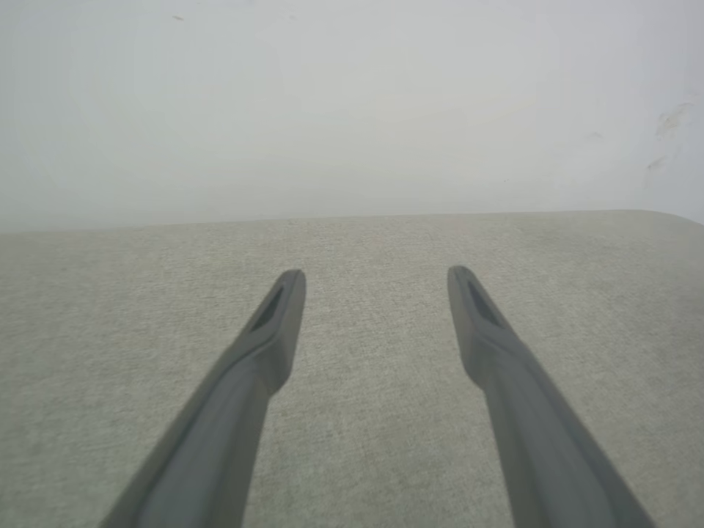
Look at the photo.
The plain white wall seen at (366, 110) further away than the point at (666, 100)? Answer in JSON.
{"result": false}

The point at (700, 196) further away than the point at (694, 111)? Answer in JSON.
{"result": true}

The point at (293, 415) further away than the point at (235, 409)? Answer in JSON.
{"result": true}

The point at (204, 397) further away than the point at (298, 378)? Answer in JSON.
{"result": false}

What is the Euclidean distance between the point at (700, 196) and the plain white wall seen at (366, 110) in centimetres? Round it. Answer in JSON.
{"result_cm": 88}

How long would a straight line from the point at (298, 378) to the point at (694, 111) be in centimetres? Round it. Answer in JSON.
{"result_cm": 90}

